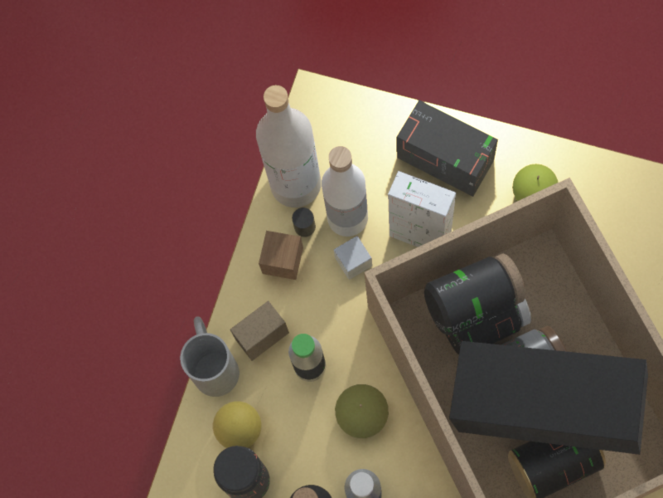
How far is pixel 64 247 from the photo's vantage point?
8.066 feet

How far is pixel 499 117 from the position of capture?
249.4cm

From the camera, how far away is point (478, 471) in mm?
1657

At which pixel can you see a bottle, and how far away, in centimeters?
(287,151), 160.8 centimeters

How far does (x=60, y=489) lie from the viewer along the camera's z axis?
90.82 inches

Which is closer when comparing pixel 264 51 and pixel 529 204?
pixel 529 204

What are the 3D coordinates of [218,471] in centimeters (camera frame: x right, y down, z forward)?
(-14.4, 28.3, 155.4)

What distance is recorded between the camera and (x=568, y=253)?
5.677ft

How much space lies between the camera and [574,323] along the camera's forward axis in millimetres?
1714

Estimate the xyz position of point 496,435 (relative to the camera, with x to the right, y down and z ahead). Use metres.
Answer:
(0.212, 0.240, 1.572)

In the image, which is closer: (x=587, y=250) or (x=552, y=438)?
(x=552, y=438)

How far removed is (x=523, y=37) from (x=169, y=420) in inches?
42.12

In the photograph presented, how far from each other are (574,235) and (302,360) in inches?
16.13

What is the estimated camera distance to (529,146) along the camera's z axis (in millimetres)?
1804

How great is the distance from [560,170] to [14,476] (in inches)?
47.68

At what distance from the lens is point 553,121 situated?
2484mm

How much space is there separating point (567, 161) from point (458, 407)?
457mm

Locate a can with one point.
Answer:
(552, 466)

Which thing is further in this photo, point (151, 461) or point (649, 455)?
point (151, 461)
